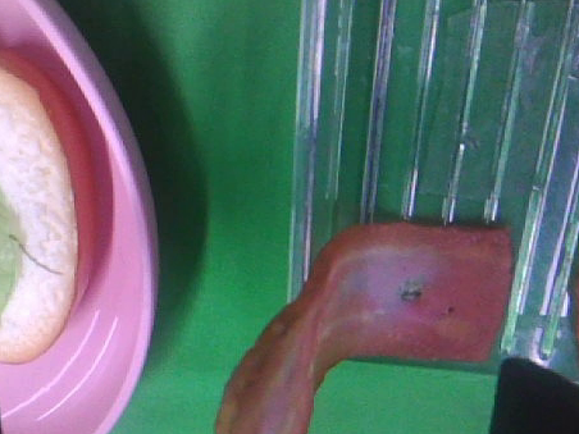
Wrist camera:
### is the plate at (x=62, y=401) on the gripper's right side
1) Yes 2) No
2

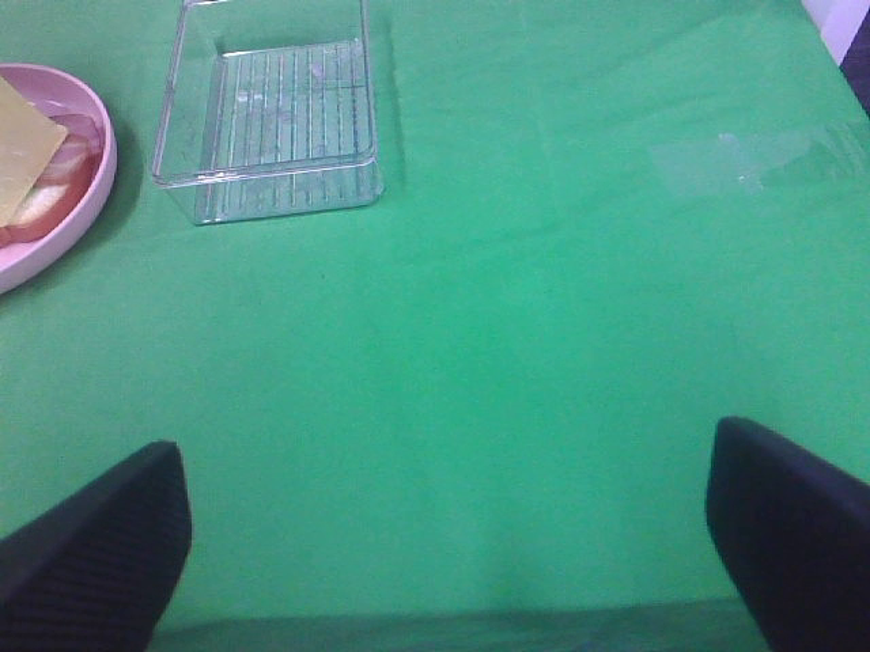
### is the cheese on the gripper's right side
1) Yes 2) No
2

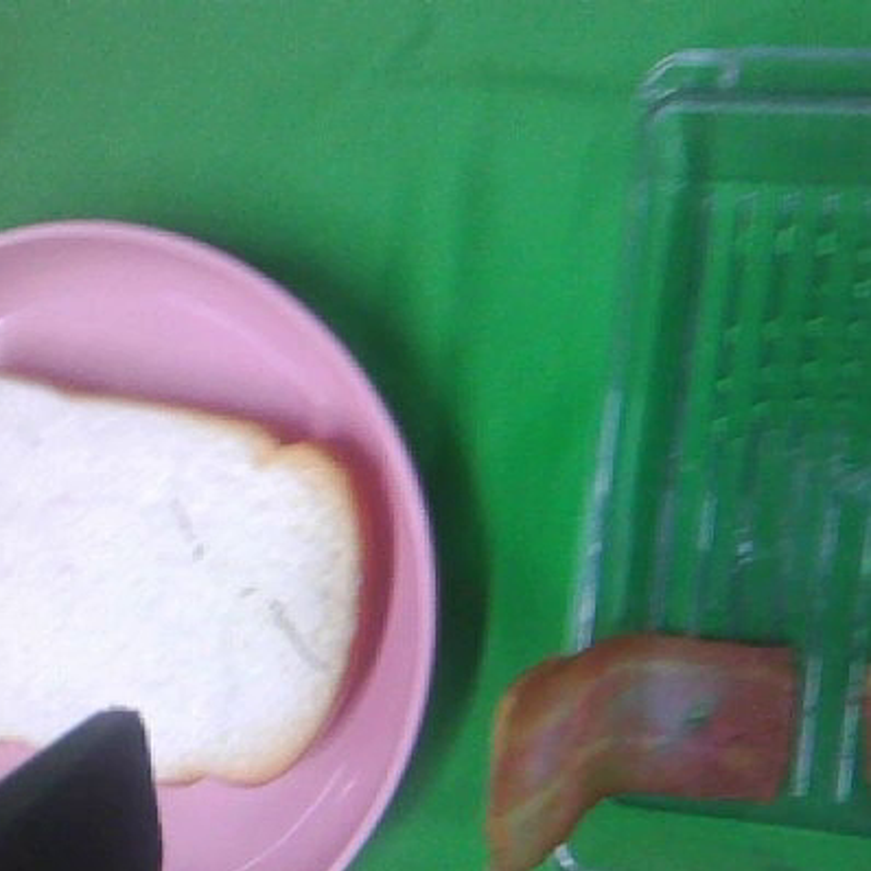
### is the bread at (x=154, y=559) on the gripper's right side
1) No 2) Yes
1

